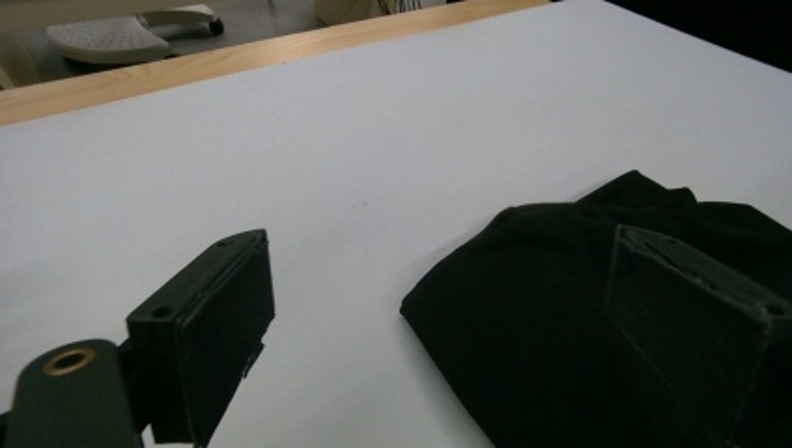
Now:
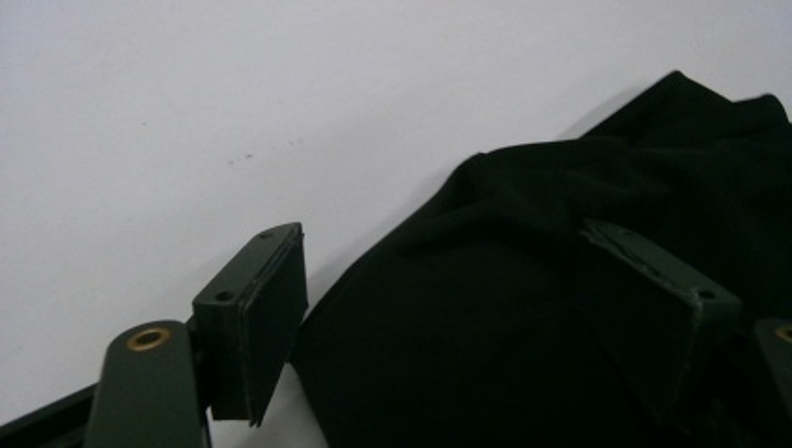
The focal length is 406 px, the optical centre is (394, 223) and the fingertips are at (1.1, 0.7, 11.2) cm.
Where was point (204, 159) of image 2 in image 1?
[337, 203]
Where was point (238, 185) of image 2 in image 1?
[359, 220]
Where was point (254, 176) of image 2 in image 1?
[369, 215]
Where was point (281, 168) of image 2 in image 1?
[384, 212]
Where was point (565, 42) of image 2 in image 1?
[562, 148]
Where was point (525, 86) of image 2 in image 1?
[537, 173]
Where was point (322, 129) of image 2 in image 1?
[409, 191]
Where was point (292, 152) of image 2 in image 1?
[391, 202]
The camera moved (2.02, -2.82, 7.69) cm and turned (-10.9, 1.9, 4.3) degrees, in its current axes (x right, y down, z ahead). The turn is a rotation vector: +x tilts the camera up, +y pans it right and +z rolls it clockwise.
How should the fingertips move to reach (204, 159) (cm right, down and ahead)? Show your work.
Match in image 1: (337, 203)
Lens distortion: small
With the camera's turn undone = (337, 203) rotated by (10.9, -1.9, -4.3) degrees = (317, 129)
Disparity in x = 317 - 204 = 113 px
Pixels from centre = 317 - 394 = -77 px
Depth = (focal length * move right - pixels from centre * move ahead) / disparity = (406 * 2.02 - (-77) * 7.69) / 113 = (820.12 - (-592.13)) / 113 = 1412.25 / 113 = 12.5 cm
Right of the camera = (x - centre x) * depth / focal length = (204 - 394) * 12.5 / 406 = -5.8 cm
Down from the camera = (y - centre y) * depth / focal length = (159 - 223) * 12.5 / 406 = -2.0 cm
Offset = (right, down, depth) - fingertips = (-5.8, -2.0, 12.5) - (1.1, 0.7, 11.2) = (-6.9, -2.7, 1.3) cm
Between the fingers? no
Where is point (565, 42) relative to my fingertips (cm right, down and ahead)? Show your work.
Match in image 1: (562, 148)
Lens distortion: small
With the camera's turn undone = (562, 148) rotated by (10.9, -1.9, -4.3) degrees = (546, 53)
Disparity in x = 546 - 565 = -19 px
Pixels from centre = 546 - 394 = 152 px
Depth = (focal length * move right - pixels from centre * move ahead) / disparity = (406 * 2.02 - 152 * 7.69) / (-19) = (820.12 - 1168.88) / (-19) = -348.76 / (-19) = 18.4 cm
Right of the camera = (x - centre x) * depth / focal length = (565 - 394) * 18.4 / 406 = 7.7 cm
Down from the camera = (y - centre y) * depth / focal length = (42 - 223) * 18.4 / 406 = -8.2 cm
Offset = (right, down, depth) - fingertips = (7.7, -8.2, 18.4) - (1.1, 0.7, 11.2) = (6.6, -8.9, 7.2) cm
Between the fingers? no
